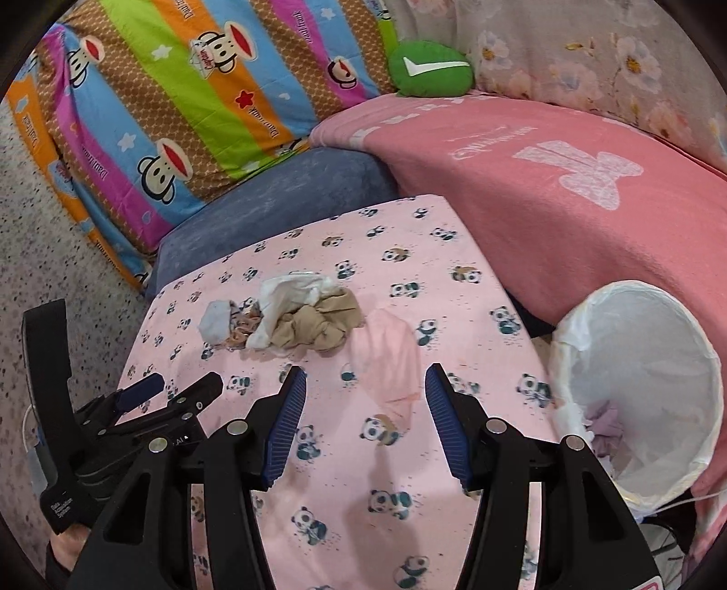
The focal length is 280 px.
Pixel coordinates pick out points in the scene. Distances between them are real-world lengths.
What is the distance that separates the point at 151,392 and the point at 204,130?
2.810 feet

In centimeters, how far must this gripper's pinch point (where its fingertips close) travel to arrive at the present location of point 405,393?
12.5

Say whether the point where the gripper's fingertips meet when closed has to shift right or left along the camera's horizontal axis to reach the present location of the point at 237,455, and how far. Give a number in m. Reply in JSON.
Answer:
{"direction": "left", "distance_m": 0.038}

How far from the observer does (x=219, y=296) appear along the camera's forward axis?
434mm

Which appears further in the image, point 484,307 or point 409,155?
point 409,155

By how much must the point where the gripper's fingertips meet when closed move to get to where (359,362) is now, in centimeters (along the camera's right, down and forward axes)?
(-0.7, 2.0, 15.0)

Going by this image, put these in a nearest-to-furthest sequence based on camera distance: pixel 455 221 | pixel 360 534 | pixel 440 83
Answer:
pixel 360 534 → pixel 455 221 → pixel 440 83

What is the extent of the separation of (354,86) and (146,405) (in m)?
1.18

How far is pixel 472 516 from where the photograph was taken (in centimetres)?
15.7

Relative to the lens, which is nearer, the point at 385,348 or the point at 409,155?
the point at 385,348

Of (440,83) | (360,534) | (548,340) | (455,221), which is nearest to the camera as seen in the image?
(360,534)

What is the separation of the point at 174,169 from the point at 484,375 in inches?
39.21

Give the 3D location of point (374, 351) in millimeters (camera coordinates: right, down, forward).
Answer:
(9, 46, 281)

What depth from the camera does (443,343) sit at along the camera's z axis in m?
0.27

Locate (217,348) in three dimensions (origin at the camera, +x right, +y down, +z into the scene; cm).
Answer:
(-20.5, 6.0, 35.1)

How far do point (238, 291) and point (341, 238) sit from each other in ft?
0.61

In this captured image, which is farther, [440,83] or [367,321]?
[440,83]

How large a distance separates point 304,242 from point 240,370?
237mm

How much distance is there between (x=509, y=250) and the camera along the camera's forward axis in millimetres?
442

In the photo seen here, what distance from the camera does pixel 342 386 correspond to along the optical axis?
26.6cm

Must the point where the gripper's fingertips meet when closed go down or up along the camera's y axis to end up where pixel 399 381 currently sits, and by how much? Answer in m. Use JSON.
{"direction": "down", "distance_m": 0.033}

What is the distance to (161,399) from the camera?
32.0cm

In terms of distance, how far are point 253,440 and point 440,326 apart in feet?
0.77

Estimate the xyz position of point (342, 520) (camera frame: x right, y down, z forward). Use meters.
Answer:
(-0.019, 0.176, 0.181)

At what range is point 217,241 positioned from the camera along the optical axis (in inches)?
23.77

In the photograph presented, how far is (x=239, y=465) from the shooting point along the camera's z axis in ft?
0.21

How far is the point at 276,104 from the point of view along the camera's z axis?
2.461 ft
